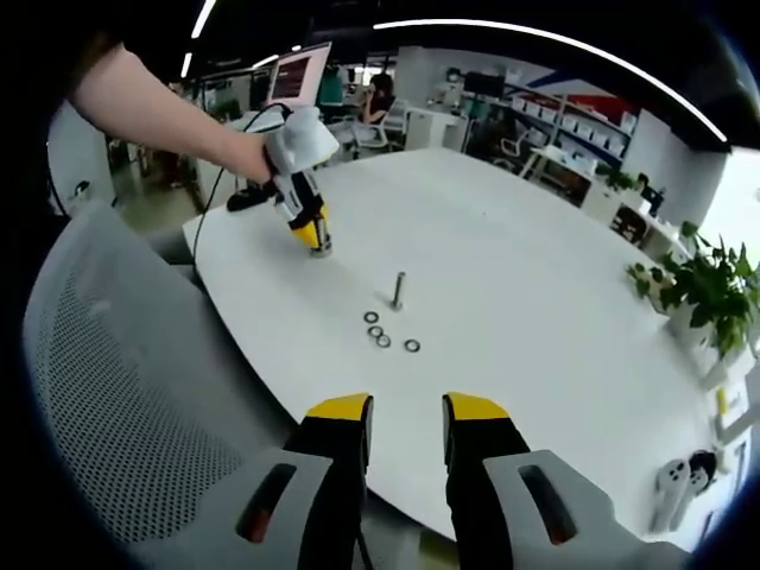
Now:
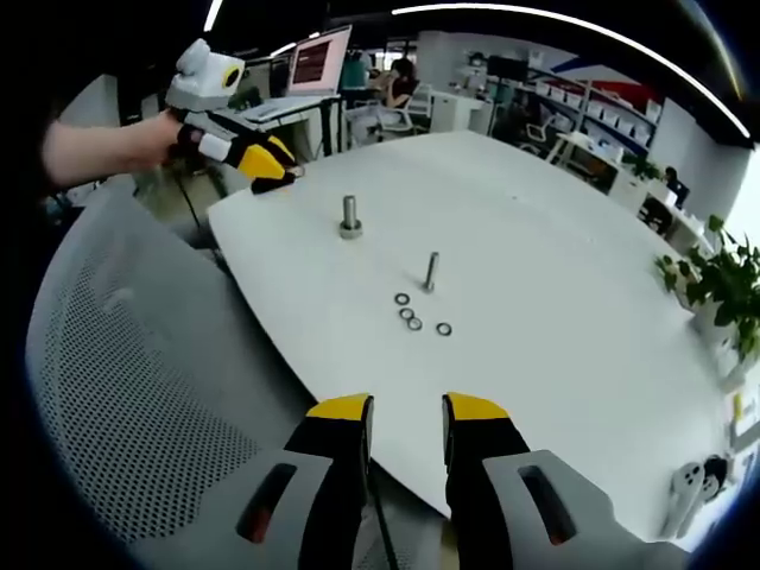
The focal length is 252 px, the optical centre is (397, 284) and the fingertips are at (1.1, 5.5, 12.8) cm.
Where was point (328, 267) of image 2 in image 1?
[298, 286]
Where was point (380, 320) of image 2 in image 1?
[349, 337]
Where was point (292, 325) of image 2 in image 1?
[265, 343]
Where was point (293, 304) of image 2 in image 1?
[266, 322]
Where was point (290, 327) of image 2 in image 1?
[262, 344]
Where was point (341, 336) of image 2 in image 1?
[312, 353]
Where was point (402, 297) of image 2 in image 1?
[371, 315]
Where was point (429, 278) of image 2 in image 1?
[397, 297]
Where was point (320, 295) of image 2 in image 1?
[290, 313]
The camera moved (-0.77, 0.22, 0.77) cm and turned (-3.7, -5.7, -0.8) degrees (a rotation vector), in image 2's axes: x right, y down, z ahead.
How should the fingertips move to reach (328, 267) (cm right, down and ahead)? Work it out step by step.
Same point in image 1: (298, 286)
Lens distortion: small
Without the rotation = (298, 286) rotated by (3.7, 5.7, 0.8) degrees = (326, 269)
Parallax in x = 326 − 328 = -2 px, too small to triangulate
Depth by eye ≈ 34.0 cm
Right of the camera ≈ -9.7 cm
Down from the camera ≈ -2.3 cm
Offset = (right, down, depth) − fingertips = (-9.7, -2.3, 34.0) − (1.1, 5.5, 12.8) = (-10.8, -7.8, 21.2) cm
Would the fingertips close on that exact spot? no
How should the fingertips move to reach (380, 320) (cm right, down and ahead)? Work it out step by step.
Same point in image 1: (349, 337)
Lens distortion: small
Without the rotation = (349, 337) rotated by (3.7, 5.7, 0.8) degrees = (374, 319)
Parallax in x = 374 − 380 = -6 px, too small to triangulate
Depth by eye ≈ 28.8 cm
Right of the camera = (x − centre x) × depth ÷ focal length = (380 − 397) × 28.8 ÷ 252 = -1.9 cm
Down from the camera = (y − centre y) × depth ÷ focal length = (320 − 284) × 28.8 ÷ 252 = 4.1 cm
Offset = (right, down, depth) − fingertips = (-1.9, 4.1, 28.8) − (1.1, 5.5, 12.8) = (-3.0, -1.4, 16.0) cm
Would the fingertips close on that exact spot? no
